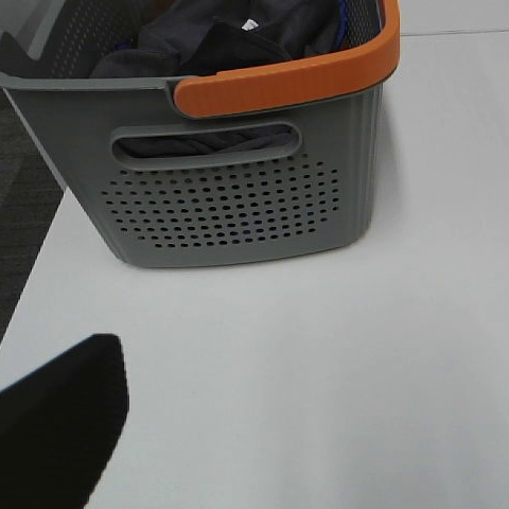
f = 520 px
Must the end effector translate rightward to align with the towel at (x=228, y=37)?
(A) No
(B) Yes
(A)
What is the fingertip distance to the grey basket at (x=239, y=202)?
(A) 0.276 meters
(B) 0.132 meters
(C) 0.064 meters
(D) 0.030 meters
(A)
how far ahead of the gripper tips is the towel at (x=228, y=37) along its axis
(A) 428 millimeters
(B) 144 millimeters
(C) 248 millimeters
(A)
